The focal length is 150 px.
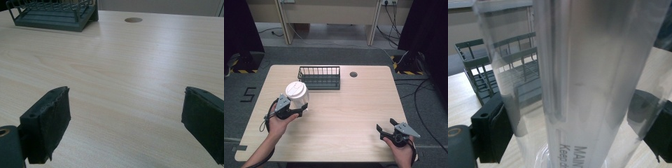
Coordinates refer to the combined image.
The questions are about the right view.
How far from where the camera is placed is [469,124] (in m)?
0.24

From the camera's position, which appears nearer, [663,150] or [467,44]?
[663,150]

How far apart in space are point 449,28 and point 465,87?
121.7 cm

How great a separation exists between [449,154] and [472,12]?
1.51m

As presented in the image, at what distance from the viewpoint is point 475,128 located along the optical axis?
0.06m

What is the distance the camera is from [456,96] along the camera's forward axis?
30.0 centimetres

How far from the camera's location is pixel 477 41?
26.1cm

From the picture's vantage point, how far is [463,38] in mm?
1297

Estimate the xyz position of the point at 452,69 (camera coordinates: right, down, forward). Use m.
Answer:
(-1.254, -0.176, 1.760)

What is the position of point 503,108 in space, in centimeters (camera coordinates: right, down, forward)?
(-2.8, 1.2, 7.5)

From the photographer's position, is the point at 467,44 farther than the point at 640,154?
Yes

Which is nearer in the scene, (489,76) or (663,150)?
(663,150)

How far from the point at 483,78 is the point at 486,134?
0.23 meters

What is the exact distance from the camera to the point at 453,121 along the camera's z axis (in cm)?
24.4

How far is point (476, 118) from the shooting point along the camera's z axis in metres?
0.06

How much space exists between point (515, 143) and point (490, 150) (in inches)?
5.91

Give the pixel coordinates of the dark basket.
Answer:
(504,70)

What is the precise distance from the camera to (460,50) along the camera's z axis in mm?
236
